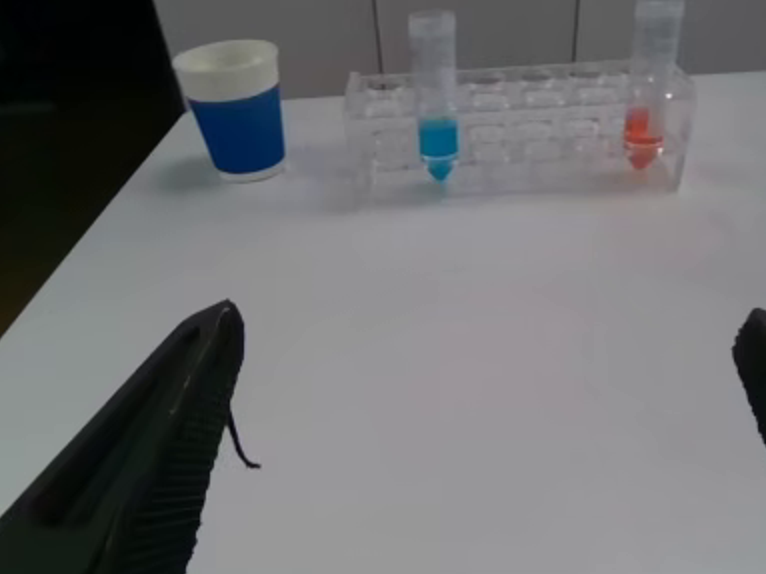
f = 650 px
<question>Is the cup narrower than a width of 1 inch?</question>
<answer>no</answer>
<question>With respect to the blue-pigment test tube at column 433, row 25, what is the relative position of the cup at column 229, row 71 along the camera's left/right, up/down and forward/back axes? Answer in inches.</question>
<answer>5.7 inches left; 0.5 inches down; 1.6 inches forward</answer>
